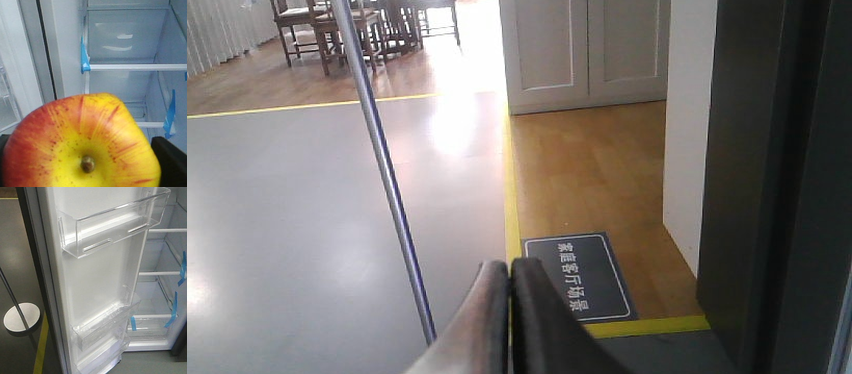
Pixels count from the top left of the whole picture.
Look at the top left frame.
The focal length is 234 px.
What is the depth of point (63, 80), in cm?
44.4
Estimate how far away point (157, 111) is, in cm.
92.4
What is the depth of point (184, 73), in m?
0.681
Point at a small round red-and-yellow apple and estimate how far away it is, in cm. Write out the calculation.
Pixel: (82, 149)
Edge pixels: (4, 154), (154, 154)
Size in pixels = 154 − 4 = 150 px
True size ≈ 6.0 cm
Distance from the camera = focal length × true size ÷ size in pixels = 234 × 6.0 ÷ 150 = 9.4 cm
